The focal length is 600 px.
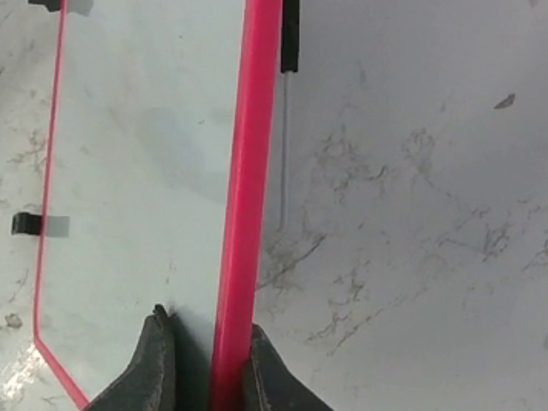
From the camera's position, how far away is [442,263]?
1.095ft

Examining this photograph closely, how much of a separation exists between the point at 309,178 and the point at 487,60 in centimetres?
11.8

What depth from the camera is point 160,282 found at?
152mm

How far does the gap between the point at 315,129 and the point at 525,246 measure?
13.2 cm

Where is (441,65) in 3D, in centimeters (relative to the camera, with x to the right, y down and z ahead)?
(9.4, -7.9, 35.6)

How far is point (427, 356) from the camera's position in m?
0.325

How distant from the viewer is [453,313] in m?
0.327

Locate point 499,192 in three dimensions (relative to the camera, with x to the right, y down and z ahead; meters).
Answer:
(0.121, -0.006, 0.337)

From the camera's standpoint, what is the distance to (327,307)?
338 mm

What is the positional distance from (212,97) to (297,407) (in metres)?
0.075

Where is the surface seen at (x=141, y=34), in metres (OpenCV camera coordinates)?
(-0.041, -0.053, 0.188)

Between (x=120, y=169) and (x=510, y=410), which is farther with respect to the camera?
(x=510, y=410)

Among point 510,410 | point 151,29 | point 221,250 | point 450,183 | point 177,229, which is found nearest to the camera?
point 221,250

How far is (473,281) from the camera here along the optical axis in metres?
0.329

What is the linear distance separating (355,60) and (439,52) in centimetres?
4.7

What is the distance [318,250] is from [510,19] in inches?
6.62

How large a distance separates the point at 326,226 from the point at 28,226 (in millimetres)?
180

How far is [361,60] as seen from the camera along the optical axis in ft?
1.197

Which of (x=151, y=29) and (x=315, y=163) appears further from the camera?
(x=315, y=163)

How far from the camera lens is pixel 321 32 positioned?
1.222 feet

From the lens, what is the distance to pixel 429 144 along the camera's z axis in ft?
1.143

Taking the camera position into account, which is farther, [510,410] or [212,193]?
[510,410]

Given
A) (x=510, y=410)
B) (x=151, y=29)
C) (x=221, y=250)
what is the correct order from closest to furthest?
1. (x=221, y=250)
2. (x=151, y=29)
3. (x=510, y=410)
